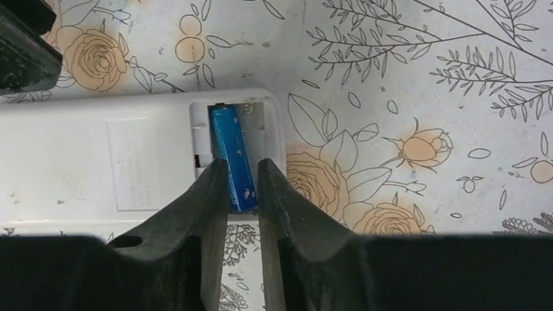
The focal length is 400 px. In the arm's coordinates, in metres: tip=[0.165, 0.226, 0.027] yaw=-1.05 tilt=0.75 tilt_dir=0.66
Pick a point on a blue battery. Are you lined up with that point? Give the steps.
Blue battery: at (224, 120)
Going straight down, the gripper lands at: (246, 160)
Gap right in the picture: about -0.008 m
Gap up in the picture: about 0.016 m
Picture right, in the arm's axes = (cos(yaw), sin(yaw)) = (cos(-1.05), sin(-1.05)) = (0.498, -0.867)
Picture up, in the arm's axes = (-sin(yaw), cos(yaw)) = (0.867, 0.498)
Move = gap right * picture right + gap up * picture up = -0.008 * (0.498, -0.867) + 0.016 * (0.867, 0.498) = (0.010, 0.015) m
New position = tip + move = (0.165, 0.226) + (0.010, 0.015) = (0.175, 0.241) m
Length of the move = sqrt(0.010^2 + 0.015^2) = 0.018 m
Lined up (within 0.02 m)? 0.018 < 0.02, so yes
